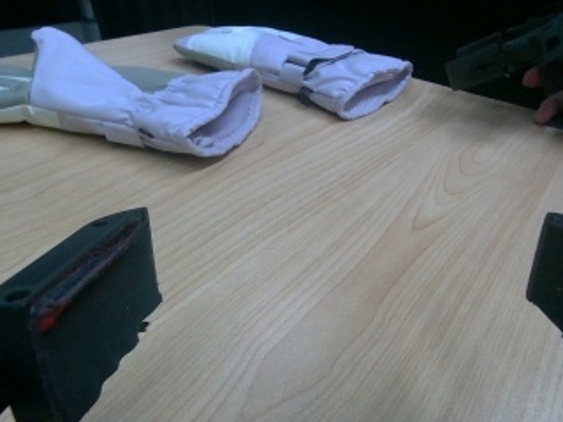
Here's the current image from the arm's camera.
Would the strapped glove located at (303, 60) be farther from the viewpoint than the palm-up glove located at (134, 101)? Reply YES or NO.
YES

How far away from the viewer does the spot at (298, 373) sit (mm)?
~137 millimeters

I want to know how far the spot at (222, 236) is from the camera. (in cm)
~19.8 centimeters

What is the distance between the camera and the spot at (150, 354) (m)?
~0.144 meters

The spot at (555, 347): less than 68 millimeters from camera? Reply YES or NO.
NO

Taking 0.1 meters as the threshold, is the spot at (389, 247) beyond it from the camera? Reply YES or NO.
YES

